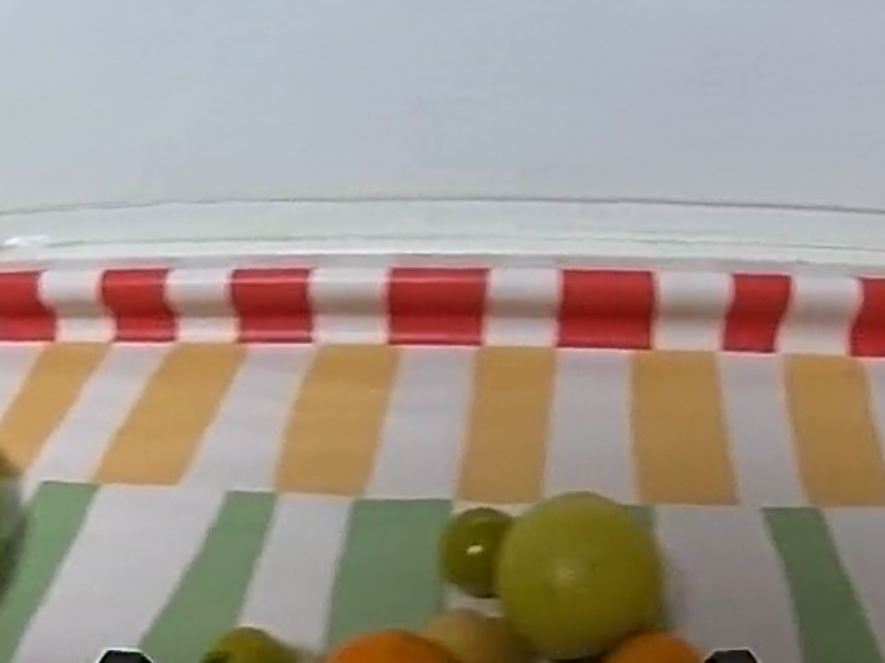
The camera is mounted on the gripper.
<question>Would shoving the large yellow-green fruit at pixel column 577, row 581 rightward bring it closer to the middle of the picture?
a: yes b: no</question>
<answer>b</answer>
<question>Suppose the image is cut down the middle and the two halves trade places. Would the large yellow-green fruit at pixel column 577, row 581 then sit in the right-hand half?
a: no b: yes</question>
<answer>a</answer>
